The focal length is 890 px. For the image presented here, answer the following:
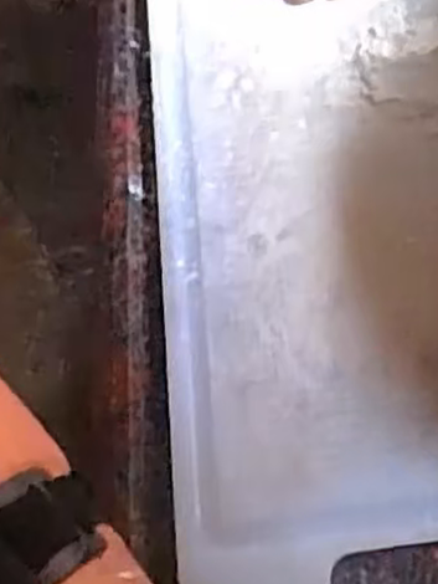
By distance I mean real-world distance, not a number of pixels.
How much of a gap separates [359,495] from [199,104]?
231mm

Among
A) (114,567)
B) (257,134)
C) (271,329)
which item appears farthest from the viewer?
(257,134)

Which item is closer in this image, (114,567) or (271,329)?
(114,567)

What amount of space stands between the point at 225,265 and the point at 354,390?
0.093m

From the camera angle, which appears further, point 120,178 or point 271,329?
point 120,178

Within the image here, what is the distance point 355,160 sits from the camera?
1.583 feet

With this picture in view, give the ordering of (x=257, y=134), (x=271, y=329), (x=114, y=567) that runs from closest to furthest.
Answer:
(x=114, y=567) → (x=271, y=329) → (x=257, y=134)

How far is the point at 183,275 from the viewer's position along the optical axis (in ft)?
1.504

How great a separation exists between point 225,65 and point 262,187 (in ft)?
0.278

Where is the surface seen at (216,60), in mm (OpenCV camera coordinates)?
(-1, -135, 515)

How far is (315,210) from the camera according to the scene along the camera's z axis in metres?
0.470

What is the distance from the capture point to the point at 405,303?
1.459 feet

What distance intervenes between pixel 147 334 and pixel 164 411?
4.1 centimetres

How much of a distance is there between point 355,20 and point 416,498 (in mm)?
275

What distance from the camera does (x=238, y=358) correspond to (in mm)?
447

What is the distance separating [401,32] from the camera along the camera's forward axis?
19.87 inches

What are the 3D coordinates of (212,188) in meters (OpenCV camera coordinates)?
(-0.003, -0.056, 0.480)

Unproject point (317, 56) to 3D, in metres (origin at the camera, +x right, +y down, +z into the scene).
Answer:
(0.056, -0.135, 0.501)

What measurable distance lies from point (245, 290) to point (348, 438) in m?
0.091

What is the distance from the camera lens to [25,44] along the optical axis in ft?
2.807

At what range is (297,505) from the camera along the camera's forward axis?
0.415 meters

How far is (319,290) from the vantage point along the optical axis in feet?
1.488
